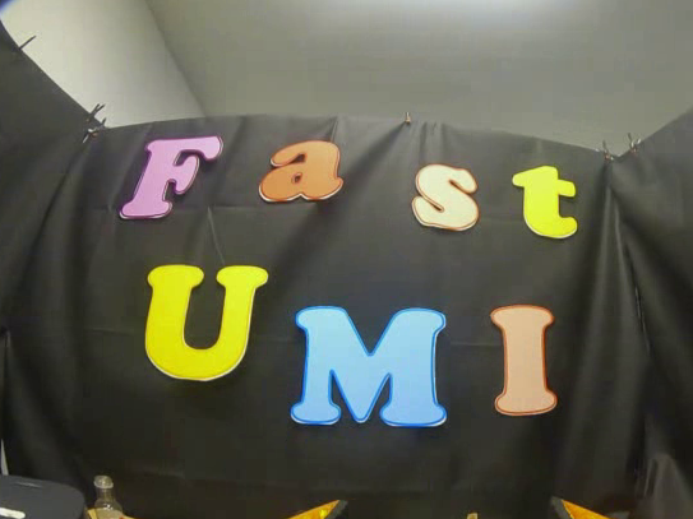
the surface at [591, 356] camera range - 89.6 cm.
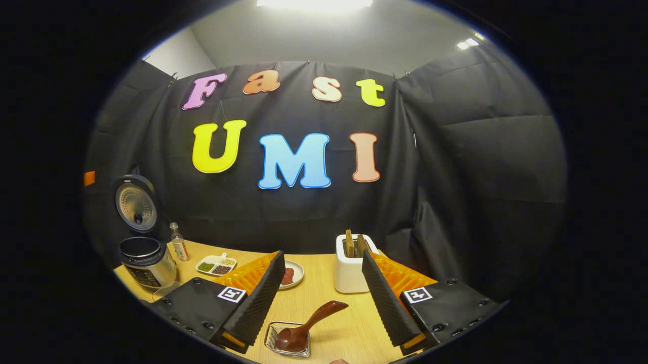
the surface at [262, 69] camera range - 77.3 cm.
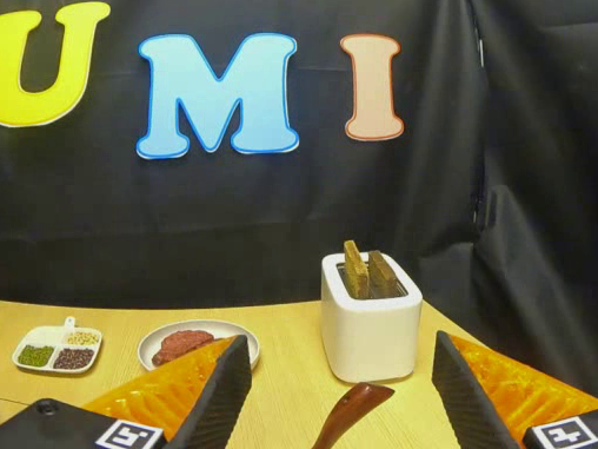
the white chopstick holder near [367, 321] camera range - 46.3 cm.
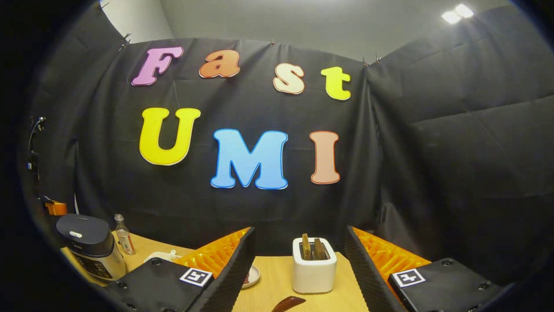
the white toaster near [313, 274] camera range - 39.5 cm.
